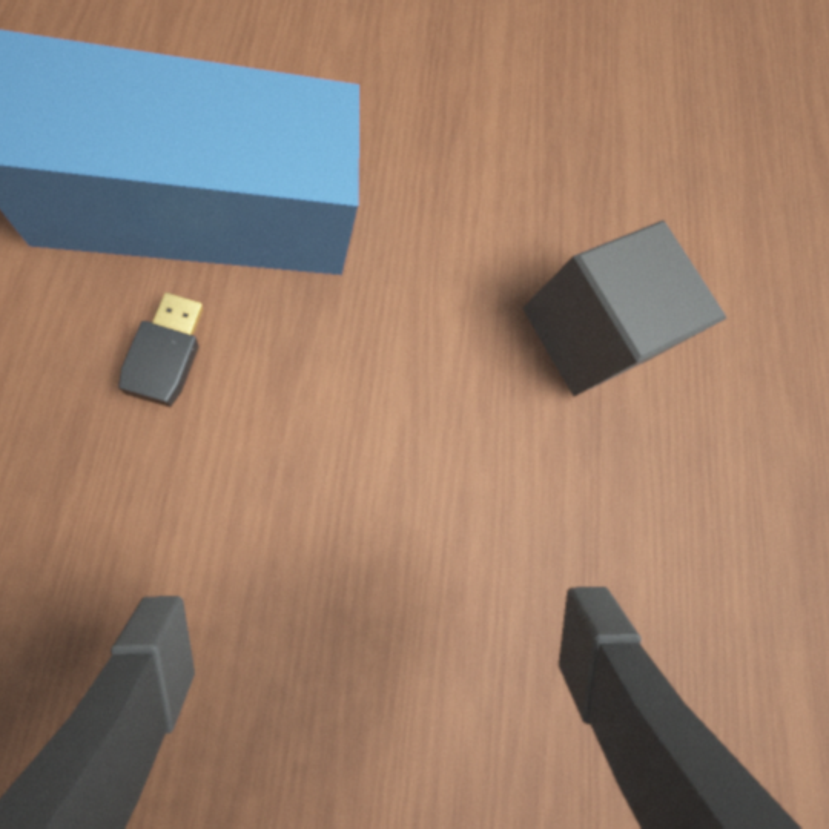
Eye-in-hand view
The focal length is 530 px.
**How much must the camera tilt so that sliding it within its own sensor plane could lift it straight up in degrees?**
Roughly 69°.

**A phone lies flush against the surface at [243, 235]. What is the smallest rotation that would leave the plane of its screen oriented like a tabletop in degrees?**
Roughly 90°.

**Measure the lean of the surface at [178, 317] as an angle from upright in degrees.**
Roughly 90°.

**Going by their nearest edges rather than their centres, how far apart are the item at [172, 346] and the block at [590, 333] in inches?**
Roughly 4.5 inches.

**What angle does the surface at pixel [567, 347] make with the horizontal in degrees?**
Roughly 90°.

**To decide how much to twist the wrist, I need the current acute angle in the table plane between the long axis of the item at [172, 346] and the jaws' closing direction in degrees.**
Roughly 75°.

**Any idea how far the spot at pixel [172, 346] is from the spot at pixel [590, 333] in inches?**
Roughly 5.3 inches.

